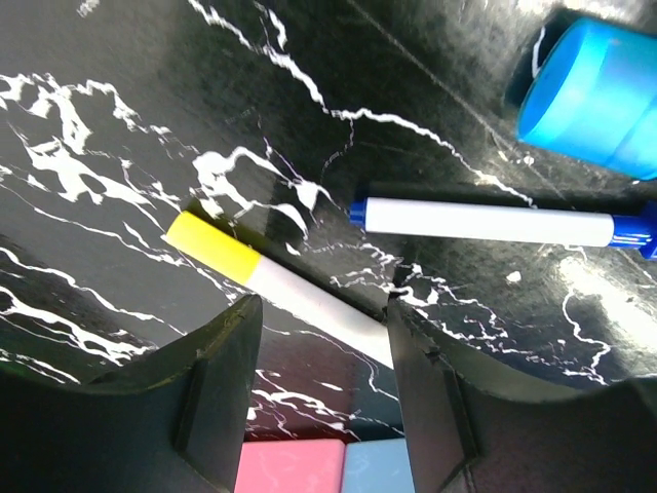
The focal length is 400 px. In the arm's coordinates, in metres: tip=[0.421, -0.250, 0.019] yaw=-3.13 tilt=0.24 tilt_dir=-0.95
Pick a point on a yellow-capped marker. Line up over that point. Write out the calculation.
Yellow-capped marker: at (236, 261)
Where the gripper would land: (324, 302)
Gap right in the picture ≈ -0.031 m
Gap up in the picture ≈ 0.018 m
Picture right, in the arm's axes = (cos(yaw), sin(yaw)) = (cos(-3.13), sin(-3.13)) = (-1.000, -0.012)
Picture up, in the arm's axes = (-sin(yaw), cos(yaw)) = (0.012, -1.000)
Move = gap right × picture right + gap up × picture up = -0.031 × (-1.000, -0.012) + 0.018 × (0.012, -1.000) = (0.031, -0.018) m
Target = tip + move = (0.421, -0.250) + (0.031, -0.018) = (0.452, -0.268) m
Length of the move = √(0.031² + (-0.018)²) = 0.036 m
Lined up before the move (within 0.02 m)? 0.036 ≥ 0.02, so no
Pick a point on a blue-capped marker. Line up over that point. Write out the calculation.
Blue-capped marker: at (377, 215)
Where the gripper would land: (324, 302)
Gap right in the picture ≈ 0.017 m
Gap up in the picture ≈ 0.044 m
Picture right, in the arm's axes = (cos(yaw), sin(yaw)) = (cos(-3.13), sin(-3.13)) = (-1.000, -0.012)
Picture up, in the arm's axes = (-sin(yaw), cos(yaw)) = (0.012, -1.000)
Move = gap right × picture right + gap up × picture up = 0.017 × (-1.000, -0.012) + 0.044 × (0.012, -1.000) = (-0.016, -0.044) m
Target = tip + move = (0.421, -0.250) + (-0.016, -0.044) = (0.405, -0.294) m
Length of the move = √((-0.016)² + (-0.044)²) = 0.047 m
Lined up before the move (within 0.02 m)? 0.047 ≥ 0.02, so no
